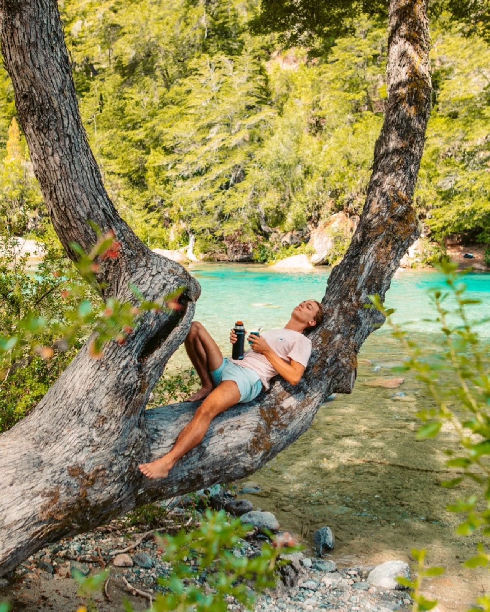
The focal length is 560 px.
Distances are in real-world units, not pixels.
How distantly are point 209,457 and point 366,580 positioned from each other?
5.18 feet

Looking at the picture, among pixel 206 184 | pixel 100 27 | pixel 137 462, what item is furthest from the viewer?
pixel 100 27

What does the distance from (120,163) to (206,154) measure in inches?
326

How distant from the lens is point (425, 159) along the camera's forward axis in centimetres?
2749

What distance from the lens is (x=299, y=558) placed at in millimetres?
4067

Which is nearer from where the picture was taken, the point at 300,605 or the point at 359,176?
the point at 300,605

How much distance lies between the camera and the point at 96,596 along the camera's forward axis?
331 centimetres

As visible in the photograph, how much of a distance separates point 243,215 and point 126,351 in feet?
102

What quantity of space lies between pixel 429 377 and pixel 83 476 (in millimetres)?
2126

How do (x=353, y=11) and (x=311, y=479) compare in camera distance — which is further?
(x=353, y=11)

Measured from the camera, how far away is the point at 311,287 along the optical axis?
21453mm

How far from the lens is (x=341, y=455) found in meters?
6.25

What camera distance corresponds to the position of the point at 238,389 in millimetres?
3584

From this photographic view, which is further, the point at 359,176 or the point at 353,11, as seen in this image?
the point at 359,176

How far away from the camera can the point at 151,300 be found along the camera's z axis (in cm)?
318

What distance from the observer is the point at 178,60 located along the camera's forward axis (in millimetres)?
41979

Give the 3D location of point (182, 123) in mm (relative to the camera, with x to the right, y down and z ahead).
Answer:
(-4182, -12169, 37250)

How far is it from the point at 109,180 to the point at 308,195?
16.1 metres

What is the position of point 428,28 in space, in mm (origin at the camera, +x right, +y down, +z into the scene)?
(1633, -2480, 4947)

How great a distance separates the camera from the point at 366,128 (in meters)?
30.3

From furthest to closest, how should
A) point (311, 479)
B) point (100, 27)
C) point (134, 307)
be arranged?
point (100, 27) > point (311, 479) > point (134, 307)

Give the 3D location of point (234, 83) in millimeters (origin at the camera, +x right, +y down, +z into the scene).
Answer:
(-693, -14695, 36812)

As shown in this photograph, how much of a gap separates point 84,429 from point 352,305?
7.34 feet
